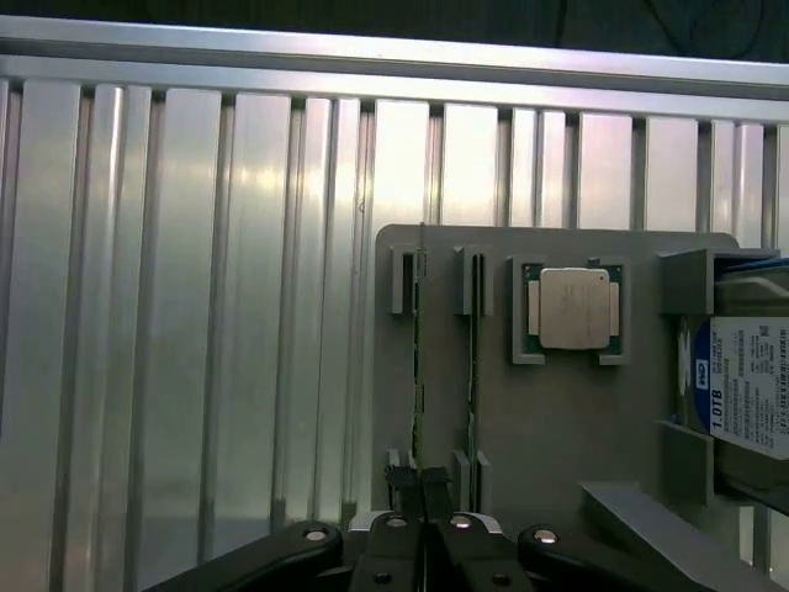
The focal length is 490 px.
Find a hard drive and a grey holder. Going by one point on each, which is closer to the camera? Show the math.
Hard drive: pixel (747, 395), depth ~ 21.6 cm
Grey holder: pixel (554, 431), depth ~ 26.8 cm
Depths: 21.6 < 26.8
Answer: hard drive
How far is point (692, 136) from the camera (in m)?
0.284
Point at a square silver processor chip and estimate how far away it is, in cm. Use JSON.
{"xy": [575, 308], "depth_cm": 25.7}
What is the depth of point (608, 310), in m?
0.258
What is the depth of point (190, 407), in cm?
26.8
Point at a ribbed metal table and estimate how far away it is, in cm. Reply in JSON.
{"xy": [186, 308], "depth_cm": 27.0}
